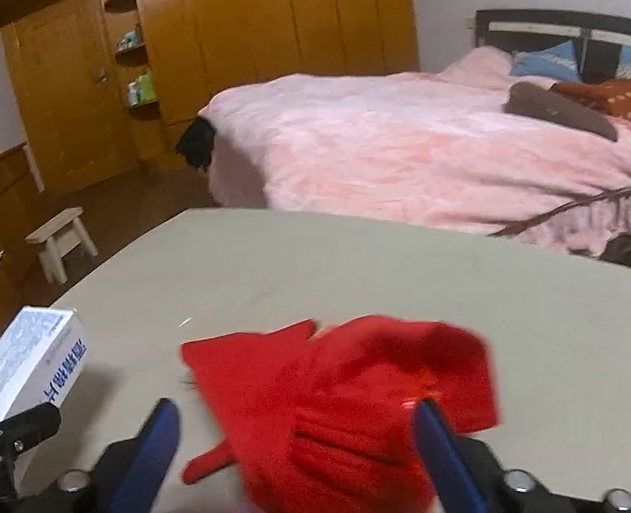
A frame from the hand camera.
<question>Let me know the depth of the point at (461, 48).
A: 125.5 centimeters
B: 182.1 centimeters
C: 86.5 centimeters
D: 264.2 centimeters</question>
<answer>D</answer>
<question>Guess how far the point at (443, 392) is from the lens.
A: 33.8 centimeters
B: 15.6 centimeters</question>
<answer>B</answer>
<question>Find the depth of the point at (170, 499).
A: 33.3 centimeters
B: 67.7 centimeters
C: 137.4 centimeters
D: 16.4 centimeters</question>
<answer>D</answer>
